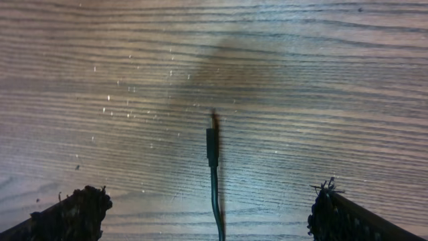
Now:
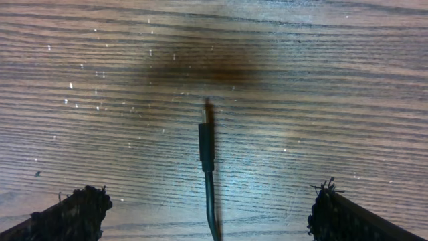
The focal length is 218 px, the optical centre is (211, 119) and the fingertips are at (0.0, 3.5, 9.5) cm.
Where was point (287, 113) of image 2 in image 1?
[277, 122]
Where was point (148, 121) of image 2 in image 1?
[167, 126]
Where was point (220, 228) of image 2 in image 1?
[223, 218]
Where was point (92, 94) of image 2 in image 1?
[124, 105]
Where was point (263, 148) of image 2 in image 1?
[258, 150]
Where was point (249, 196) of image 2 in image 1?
[247, 190]
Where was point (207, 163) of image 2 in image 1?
[212, 161]
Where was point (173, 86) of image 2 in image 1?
[187, 99]
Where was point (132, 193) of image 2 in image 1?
[151, 186]
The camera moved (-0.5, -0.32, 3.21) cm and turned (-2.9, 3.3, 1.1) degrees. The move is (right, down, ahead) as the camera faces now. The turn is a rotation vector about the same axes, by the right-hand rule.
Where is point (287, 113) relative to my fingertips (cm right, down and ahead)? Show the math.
Same point in image 1: (277, 122)
Lens distortion: small
Without the rotation = (277, 122) rotated by (2.9, -3.3, -1.1) degrees = (263, 110)
Parallax in x = 263 - 287 = -24 px
Pixels from centre = 263 - 211 = 52 px
Depth = (focal length · move right - pixels from centre · move ahead) / parallax = (218 · (-0.5) - 52 · 3.21) / (-24) = (-109 - 166.92) / (-24) = -275.92 / (-24) = 11.5 cm
Right of the camera = (x - centre x) · depth / focal length = (287 - 211) · 11.5 / 218 = 4.0 cm
Down from the camera = (y - centre y) · depth / focal length = (113 - 119) · 11.5 / 218 = -0.3 cm
From the fingertips = (right, down, depth) - fingertips = (4.0, -0.3, 11.5) - (0.0, 3.5, 9.5) = (4.0, -3.8, 2.0) cm
Between the fingers? no
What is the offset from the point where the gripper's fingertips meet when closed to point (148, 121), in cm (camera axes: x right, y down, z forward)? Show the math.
Same point in image 1: (167, 126)
Lens distortion: small
Without the rotation = (167, 126) rotated by (2.9, -3.3, -1.1) degrees = (154, 116)
Parallax in x = 154 - 148 = 6 px, too small to triangulate
Depth by eye ≈ 12.9 cm
Right of the camera = (x - centre x) · depth / focal length = (148 - 211) · 12.9 / 218 = -3.7 cm
Down from the camera = (y - centre y) · depth / focal length = (121 - 119) · 12.9 / 218 = 0.1 cm
From the fingertips = (right, down, depth) - fingertips = (-3.7, 0.1, 12.9) - (0.0, 3.5, 9.5) = (-3.7, -3.4, 3.4) cm
Between the fingers? no
